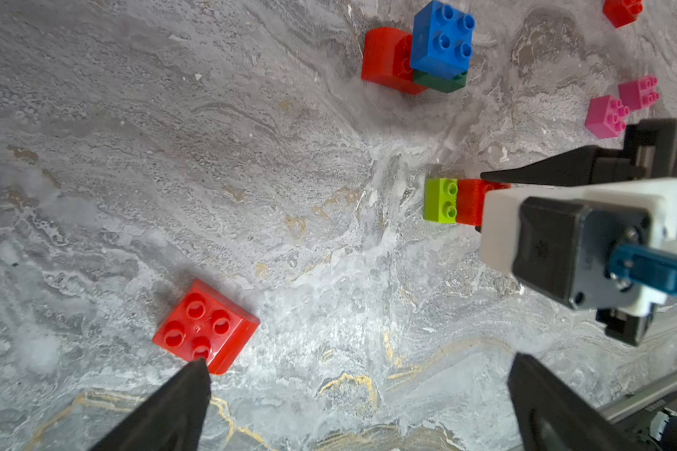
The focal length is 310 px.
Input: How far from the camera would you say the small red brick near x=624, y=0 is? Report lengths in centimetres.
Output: 32.9 centimetres.
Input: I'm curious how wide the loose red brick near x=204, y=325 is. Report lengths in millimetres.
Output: 45 millimetres.
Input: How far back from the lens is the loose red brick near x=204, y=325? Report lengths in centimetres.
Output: 16.7 centimetres.
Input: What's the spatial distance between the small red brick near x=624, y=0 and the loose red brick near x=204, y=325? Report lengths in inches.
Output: 18.6 inches.
